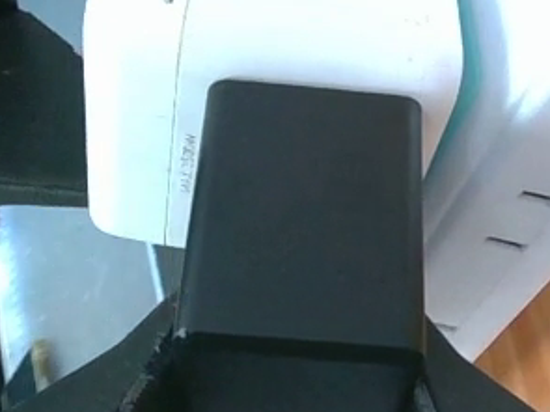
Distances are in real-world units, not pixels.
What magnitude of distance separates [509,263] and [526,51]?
0.04 metres

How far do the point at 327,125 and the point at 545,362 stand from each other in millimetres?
135

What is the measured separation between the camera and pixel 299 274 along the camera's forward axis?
10.2cm

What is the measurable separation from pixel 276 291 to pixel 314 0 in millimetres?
46

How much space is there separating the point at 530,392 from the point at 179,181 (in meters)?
0.14

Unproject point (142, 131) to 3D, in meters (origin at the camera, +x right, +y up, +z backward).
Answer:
(-0.021, 0.012, -0.128)

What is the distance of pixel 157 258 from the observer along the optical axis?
45.3 cm

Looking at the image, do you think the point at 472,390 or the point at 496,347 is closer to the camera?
the point at 472,390

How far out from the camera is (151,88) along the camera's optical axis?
0.12 meters

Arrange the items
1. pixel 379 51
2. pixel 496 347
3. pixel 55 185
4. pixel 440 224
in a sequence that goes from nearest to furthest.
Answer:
pixel 379 51 < pixel 440 224 < pixel 55 185 < pixel 496 347

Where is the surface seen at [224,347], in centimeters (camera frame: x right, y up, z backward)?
(-0.6, -1.7, -9.9)

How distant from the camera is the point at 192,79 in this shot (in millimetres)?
121

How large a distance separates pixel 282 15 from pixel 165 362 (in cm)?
5.2

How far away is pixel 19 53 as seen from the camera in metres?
0.19

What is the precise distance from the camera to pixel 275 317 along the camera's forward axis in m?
0.10

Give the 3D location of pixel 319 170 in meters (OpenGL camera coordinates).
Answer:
(0.006, 0.005, -0.110)

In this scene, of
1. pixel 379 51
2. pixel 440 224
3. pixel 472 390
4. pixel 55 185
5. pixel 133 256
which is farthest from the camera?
pixel 133 256

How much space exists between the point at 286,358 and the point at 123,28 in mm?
53

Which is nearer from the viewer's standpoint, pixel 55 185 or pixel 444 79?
pixel 444 79

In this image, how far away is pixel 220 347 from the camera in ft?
0.33

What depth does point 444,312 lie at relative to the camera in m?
0.16

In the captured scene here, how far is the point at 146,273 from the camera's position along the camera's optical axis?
18.56 inches

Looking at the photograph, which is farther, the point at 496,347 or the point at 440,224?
the point at 496,347
